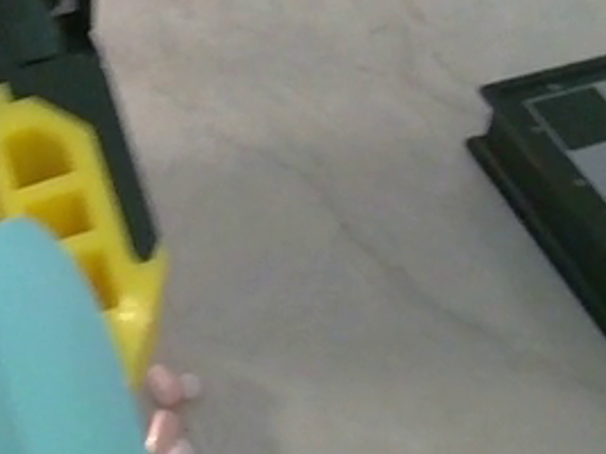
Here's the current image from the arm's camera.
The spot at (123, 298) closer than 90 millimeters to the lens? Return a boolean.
False
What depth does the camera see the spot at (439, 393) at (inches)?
17.0 inches.
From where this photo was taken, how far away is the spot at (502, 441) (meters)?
0.417 meters.
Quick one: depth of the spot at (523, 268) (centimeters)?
48.2 centimeters.
